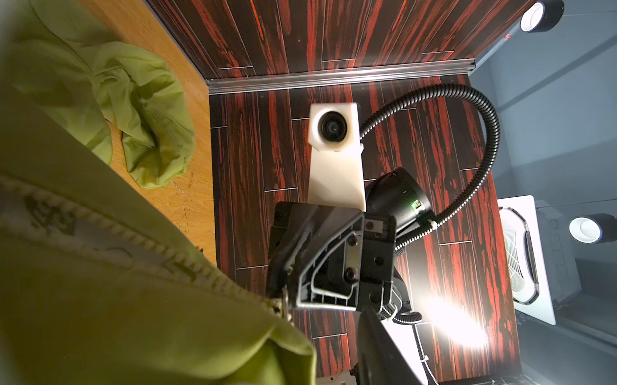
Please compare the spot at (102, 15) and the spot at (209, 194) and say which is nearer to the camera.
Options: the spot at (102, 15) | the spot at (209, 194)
the spot at (102, 15)
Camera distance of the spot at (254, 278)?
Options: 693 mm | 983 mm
693 mm
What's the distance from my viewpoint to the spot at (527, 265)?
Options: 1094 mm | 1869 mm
1869 mm
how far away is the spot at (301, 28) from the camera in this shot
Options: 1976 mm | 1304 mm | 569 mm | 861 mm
569 mm
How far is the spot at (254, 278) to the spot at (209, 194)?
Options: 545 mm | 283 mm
283 mm
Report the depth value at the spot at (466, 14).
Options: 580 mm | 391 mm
580 mm
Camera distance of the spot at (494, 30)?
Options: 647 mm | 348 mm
647 mm
